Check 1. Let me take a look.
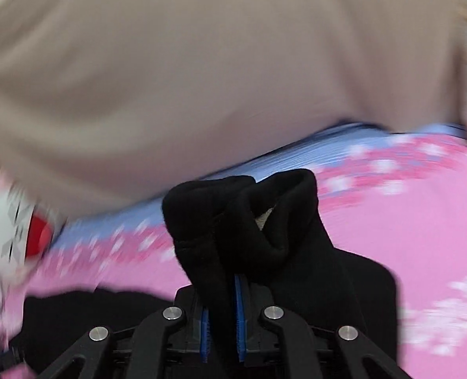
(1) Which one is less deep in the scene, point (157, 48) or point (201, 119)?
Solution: Point (157, 48).
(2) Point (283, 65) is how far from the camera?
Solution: 0.313m.
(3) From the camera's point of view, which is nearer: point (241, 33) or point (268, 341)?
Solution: Point (268, 341).
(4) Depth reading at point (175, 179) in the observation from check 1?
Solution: 0.463m.
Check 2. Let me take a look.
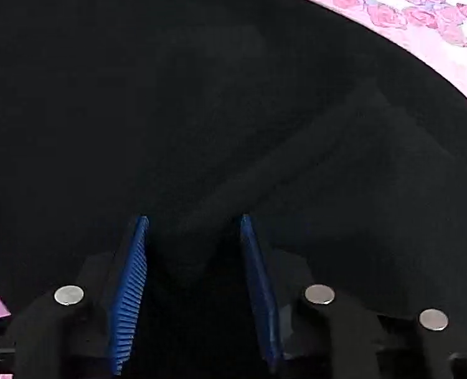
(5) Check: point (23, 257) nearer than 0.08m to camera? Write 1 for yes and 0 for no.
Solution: 0
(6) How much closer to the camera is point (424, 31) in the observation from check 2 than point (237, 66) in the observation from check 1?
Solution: 0.058m.
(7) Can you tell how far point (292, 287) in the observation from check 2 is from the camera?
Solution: 0.088m.
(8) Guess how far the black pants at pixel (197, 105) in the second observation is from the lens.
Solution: 0.172m.
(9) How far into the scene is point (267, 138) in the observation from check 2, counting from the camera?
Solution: 0.162m.
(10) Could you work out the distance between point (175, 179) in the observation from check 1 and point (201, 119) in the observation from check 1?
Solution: 0.146m.
